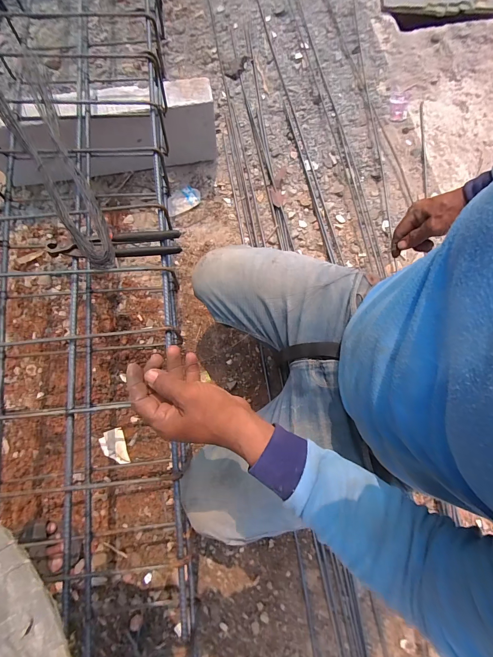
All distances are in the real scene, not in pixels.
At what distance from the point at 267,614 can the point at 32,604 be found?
0.677 meters

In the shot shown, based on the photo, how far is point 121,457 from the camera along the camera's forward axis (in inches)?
27.25

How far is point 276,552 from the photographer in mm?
672

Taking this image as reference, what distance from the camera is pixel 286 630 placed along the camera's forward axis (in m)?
0.630

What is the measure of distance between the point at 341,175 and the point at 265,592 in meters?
1.070

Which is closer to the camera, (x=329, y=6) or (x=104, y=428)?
(x=104, y=428)

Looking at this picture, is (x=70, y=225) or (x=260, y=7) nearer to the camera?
(x=70, y=225)

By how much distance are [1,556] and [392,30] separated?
5.173ft

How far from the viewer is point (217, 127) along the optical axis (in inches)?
37.70

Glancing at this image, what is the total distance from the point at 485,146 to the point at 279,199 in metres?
0.663

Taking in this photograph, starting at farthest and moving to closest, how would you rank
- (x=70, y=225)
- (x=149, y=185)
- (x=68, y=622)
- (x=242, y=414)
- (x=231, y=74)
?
(x=231, y=74), (x=149, y=185), (x=68, y=622), (x=70, y=225), (x=242, y=414)

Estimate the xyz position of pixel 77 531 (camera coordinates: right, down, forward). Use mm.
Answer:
(-363, 436, 656)

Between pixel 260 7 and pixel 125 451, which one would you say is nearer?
pixel 125 451

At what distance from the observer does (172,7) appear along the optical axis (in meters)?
1.079

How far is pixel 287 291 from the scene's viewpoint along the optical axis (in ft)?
1.681

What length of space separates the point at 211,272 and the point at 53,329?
486 millimetres

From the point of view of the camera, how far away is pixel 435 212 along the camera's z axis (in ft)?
1.517

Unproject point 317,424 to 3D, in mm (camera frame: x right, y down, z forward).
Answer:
(104, 141, 447)

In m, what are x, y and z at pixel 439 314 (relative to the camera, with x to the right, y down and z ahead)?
(0.159, -0.011, 0.251)

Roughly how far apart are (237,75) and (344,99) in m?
0.360

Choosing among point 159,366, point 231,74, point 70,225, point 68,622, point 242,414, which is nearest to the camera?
point 242,414

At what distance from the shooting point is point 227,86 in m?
0.993

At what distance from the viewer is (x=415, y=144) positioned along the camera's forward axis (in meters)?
0.935
